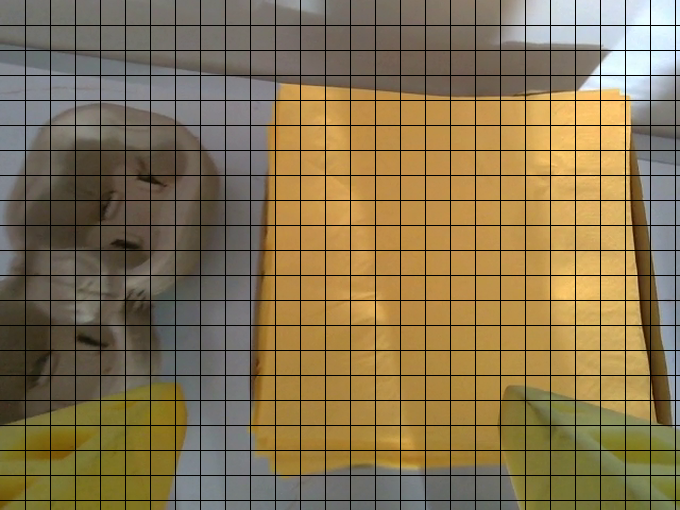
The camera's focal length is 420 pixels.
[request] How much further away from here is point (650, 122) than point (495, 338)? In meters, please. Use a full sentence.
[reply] Along the optical axis, point (650, 122) is offset behind point (495, 338) by 0.081 m.
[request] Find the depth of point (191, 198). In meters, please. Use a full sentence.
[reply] Point (191, 198) lies at roughly 0.231 m from the camera.
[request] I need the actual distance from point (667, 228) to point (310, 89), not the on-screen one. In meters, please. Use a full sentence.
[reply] The straight-line distance between point (667, 228) and point (310, 89) is 0.263 m.
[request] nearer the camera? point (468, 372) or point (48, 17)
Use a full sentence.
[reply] Depth-wise, of point (468, 372) and point (48, 17), the nearer is point (468, 372).
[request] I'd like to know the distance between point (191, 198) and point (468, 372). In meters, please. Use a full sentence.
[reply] Point (191, 198) and point (468, 372) sit about 0.177 m from each other.
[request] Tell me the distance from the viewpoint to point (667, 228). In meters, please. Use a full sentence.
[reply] From the look of it, point (667, 228) is 0.290 m from the camera.
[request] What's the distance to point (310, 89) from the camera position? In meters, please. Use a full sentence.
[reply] Seen from the camera, point (310, 89) lies at a depth of 0.245 m.
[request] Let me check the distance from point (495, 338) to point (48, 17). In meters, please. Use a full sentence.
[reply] The vector from point (495, 338) to point (48, 17) has a length of 0.394 m.
